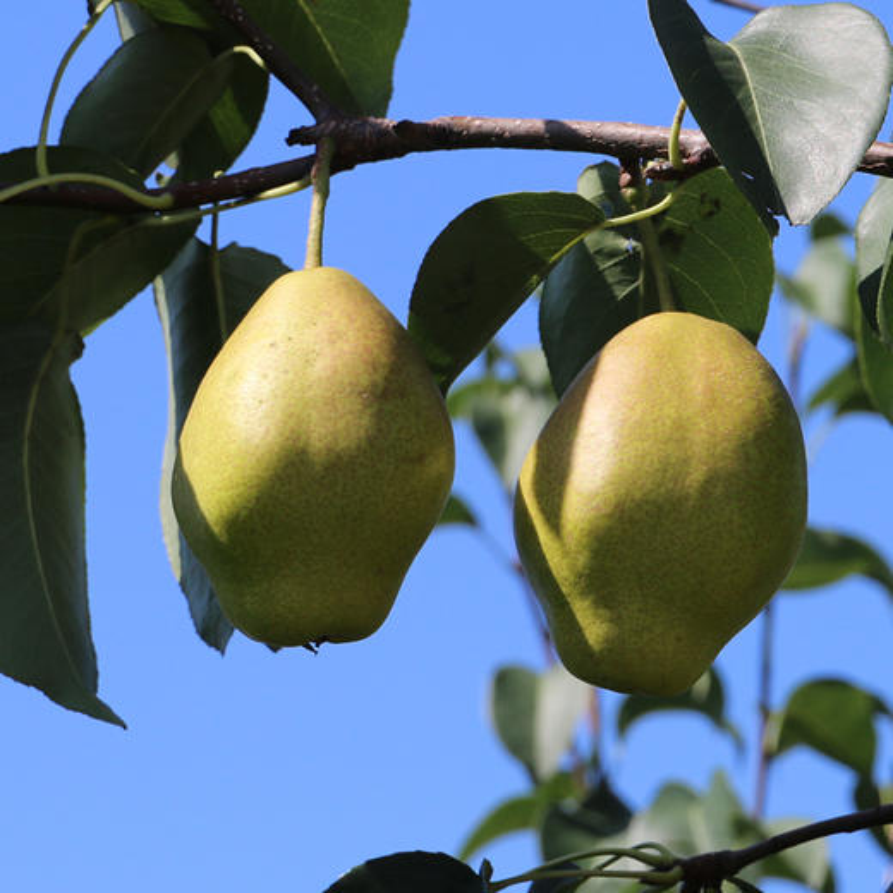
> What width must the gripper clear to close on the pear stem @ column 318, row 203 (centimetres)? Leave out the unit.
0.3
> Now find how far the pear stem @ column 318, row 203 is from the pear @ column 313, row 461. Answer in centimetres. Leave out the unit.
9.4
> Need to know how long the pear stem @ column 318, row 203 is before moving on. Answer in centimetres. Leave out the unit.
3.3
